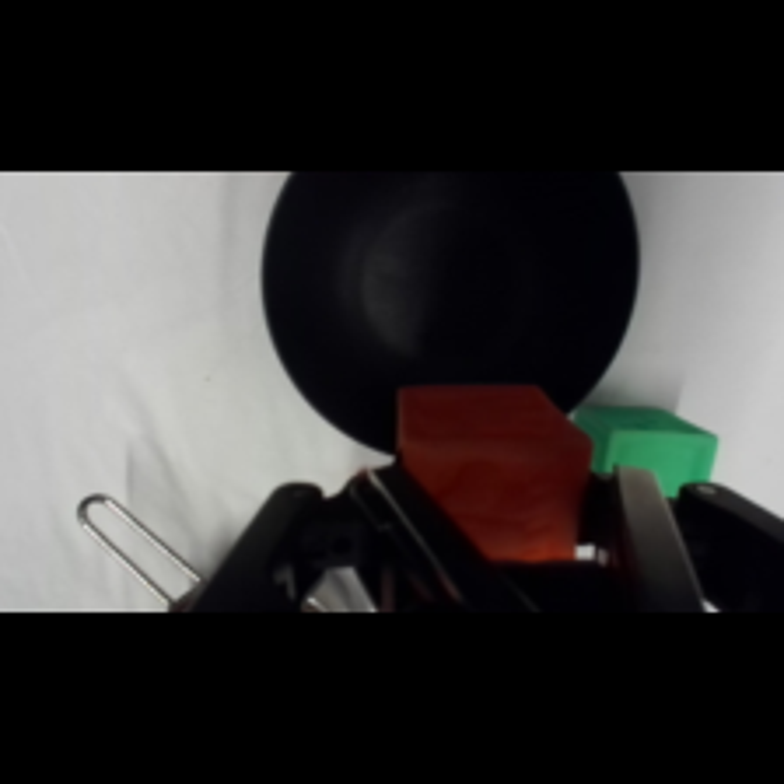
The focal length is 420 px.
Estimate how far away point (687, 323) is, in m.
0.252
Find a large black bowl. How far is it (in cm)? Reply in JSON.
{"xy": [376, 285], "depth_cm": 25.5}
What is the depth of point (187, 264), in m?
0.260
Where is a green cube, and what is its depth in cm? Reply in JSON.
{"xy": [680, 453], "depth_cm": 21.0}
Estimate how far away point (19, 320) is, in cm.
27.3
